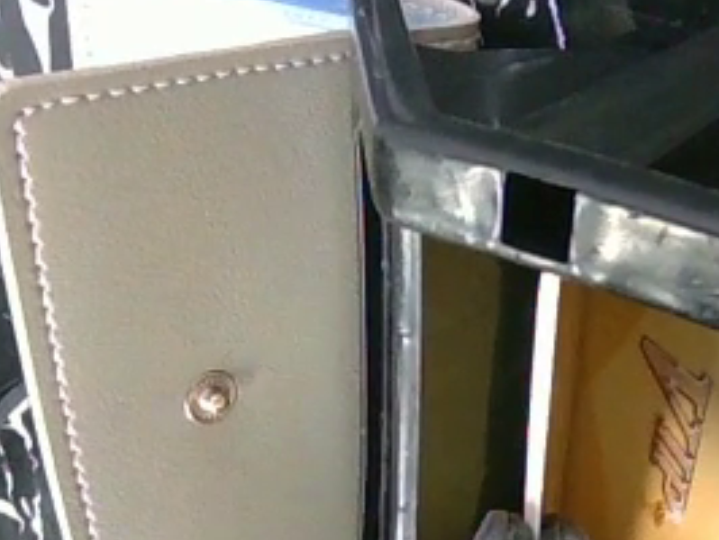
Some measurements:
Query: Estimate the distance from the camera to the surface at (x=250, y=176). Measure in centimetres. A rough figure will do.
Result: Approximately 12cm
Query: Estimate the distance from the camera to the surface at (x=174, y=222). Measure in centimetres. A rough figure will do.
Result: Approximately 12cm
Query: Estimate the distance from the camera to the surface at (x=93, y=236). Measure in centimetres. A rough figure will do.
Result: Approximately 12cm
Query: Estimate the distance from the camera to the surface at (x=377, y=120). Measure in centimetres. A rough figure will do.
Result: Approximately 10cm
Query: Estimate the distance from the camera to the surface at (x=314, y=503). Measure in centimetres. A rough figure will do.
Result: Approximately 15cm
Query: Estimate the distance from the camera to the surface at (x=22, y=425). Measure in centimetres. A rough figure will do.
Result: Approximately 32cm
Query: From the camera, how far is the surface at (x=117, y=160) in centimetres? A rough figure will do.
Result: Approximately 11cm
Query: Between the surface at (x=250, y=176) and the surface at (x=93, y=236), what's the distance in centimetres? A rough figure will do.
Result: Approximately 2cm
